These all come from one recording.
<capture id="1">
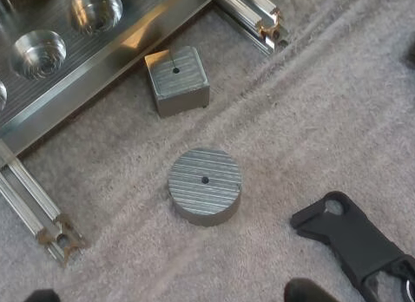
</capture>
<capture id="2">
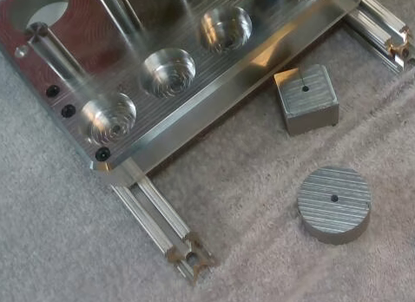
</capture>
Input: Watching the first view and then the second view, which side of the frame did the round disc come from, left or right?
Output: left
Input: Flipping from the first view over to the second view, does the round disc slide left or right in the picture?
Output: right
